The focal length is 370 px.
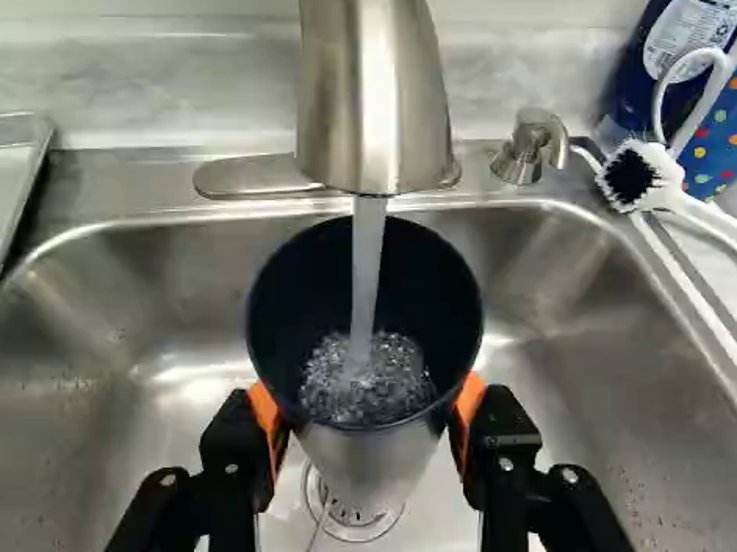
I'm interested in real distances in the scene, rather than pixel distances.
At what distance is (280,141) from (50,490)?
37.7 centimetres

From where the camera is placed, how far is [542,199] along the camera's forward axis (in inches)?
15.16

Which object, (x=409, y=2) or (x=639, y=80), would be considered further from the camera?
(x=639, y=80)

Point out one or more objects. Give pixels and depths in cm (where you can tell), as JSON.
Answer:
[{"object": "bottle", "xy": [695, 24], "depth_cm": 34.3}, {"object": "faucet", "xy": [374, 69], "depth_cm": 11.3}, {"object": "dark cup", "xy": [359, 457]}, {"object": "soap pump", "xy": [532, 146], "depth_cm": 37.4}]

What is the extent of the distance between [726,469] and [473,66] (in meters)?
0.42

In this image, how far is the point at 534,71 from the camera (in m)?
0.41

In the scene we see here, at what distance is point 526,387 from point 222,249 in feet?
1.29

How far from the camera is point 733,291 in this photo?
0.33 meters

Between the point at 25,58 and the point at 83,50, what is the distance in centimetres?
4.9

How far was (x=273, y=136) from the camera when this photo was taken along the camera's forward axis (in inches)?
16.19

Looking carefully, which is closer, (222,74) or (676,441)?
(676,441)

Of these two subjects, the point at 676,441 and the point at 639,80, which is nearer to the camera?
the point at 676,441

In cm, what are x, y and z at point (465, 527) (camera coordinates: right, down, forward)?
(10.2, 26.6, 37.6)

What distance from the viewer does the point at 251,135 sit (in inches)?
16.07

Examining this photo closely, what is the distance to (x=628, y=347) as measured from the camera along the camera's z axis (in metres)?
0.35

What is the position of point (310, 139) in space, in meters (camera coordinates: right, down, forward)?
(-0.018, -0.042, 0.120)

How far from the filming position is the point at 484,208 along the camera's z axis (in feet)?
1.24

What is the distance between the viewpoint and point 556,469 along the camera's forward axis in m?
0.12
